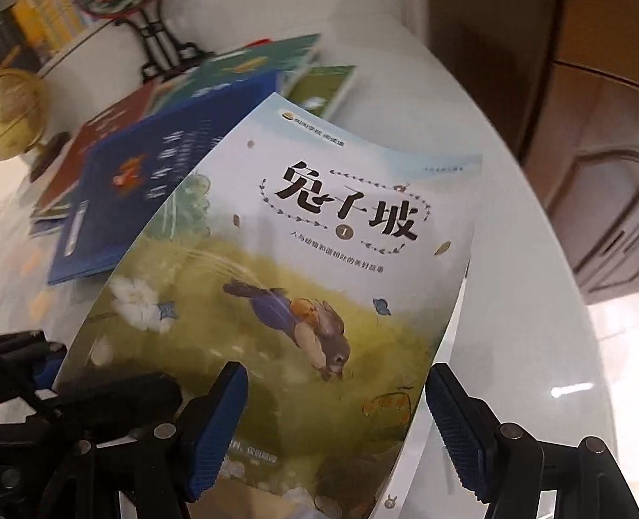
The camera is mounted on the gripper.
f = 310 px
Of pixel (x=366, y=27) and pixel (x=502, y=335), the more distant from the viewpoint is pixel (x=366, y=27).
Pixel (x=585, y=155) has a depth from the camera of 25.8 centimetres.
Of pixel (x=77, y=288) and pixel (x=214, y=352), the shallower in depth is pixel (x=214, y=352).
